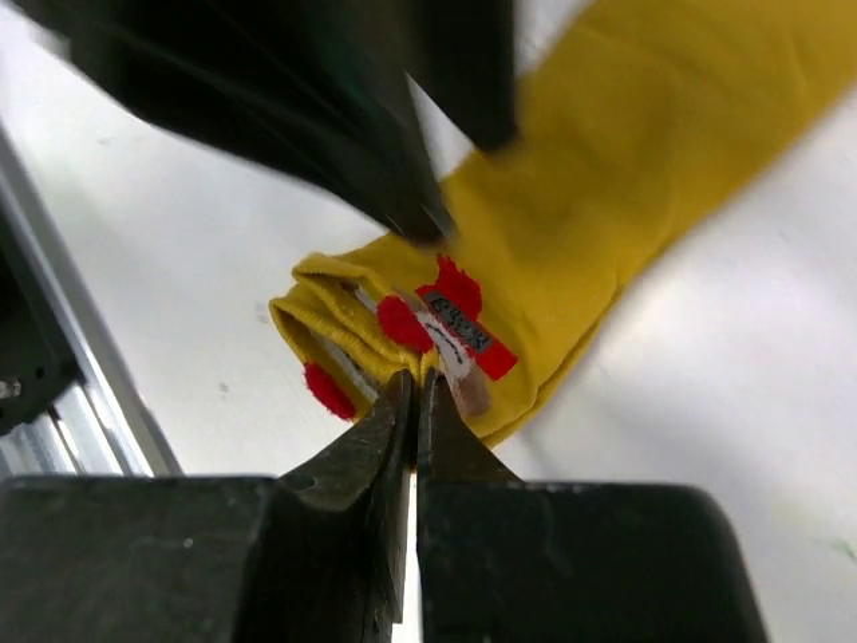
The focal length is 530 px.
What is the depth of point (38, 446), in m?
0.284
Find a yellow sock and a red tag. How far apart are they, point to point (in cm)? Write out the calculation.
Yellow sock: at (662, 101), depth ~ 16.8 cm
Red tag: at (453, 298), depth ~ 17.8 cm
Difference across the image ~ 9.2 cm
Depth difference = 17.8 - 16.8 = 1.0 cm
Straight-line distance = sqrt(difference across the image**2 + depth difference**2) = sqrt(9.2**2 + 1.0**2) = 9.3 cm
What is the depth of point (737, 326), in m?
0.168
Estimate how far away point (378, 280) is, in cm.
16.0
